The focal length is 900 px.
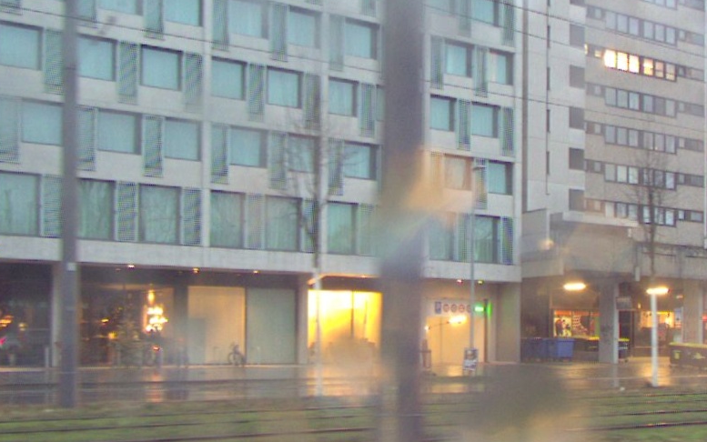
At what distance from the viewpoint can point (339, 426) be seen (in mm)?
10885

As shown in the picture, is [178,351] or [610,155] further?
[610,155]

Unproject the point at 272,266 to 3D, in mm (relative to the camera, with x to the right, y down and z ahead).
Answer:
(-3866, 2100, 42808)

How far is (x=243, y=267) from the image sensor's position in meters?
42.1

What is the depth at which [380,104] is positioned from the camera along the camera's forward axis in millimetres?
6177

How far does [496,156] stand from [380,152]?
141 feet

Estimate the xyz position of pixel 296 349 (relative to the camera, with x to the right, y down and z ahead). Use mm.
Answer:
(-2749, 5999, 42937)

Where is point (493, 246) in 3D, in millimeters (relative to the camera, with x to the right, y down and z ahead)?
(7403, 1282, 47283)

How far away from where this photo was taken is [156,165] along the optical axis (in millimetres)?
38311

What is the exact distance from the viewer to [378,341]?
19.8ft

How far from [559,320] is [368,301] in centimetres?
5242

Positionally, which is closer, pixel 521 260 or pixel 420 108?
pixel 420 108

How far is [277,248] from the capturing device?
134ft

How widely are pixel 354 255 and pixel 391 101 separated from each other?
1.03 meters

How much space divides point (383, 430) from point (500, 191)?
4243 centimetres

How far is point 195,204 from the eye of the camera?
39.2m

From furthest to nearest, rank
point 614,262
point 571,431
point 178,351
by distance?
point 614,262 → point 178,351 → point 571,431

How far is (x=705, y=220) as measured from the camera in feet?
241

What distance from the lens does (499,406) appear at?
13.8 meters

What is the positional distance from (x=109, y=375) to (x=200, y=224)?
9.68 m

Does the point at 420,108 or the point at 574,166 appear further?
the point at 574,166

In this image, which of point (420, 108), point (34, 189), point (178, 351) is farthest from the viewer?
point (178, 351)

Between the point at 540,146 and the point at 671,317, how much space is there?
16574 mm
